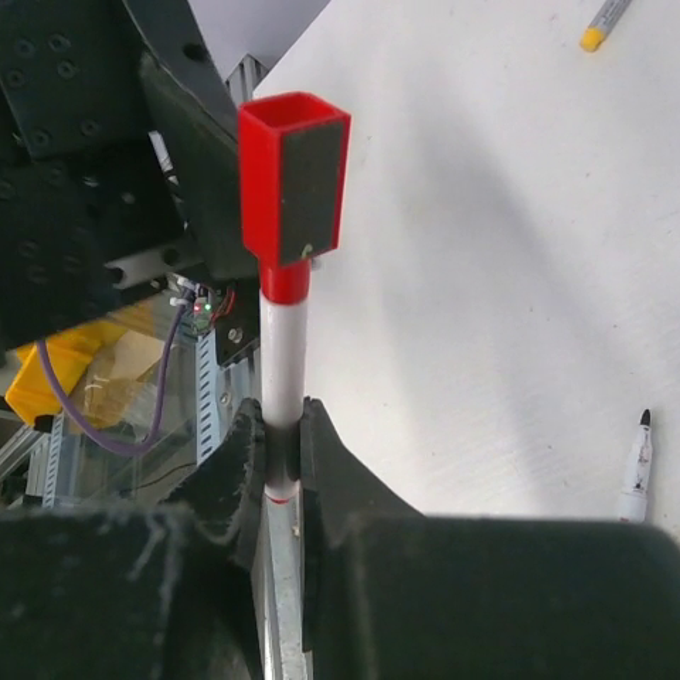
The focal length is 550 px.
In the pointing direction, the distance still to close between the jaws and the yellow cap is 236 mm.
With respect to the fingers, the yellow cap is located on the right.
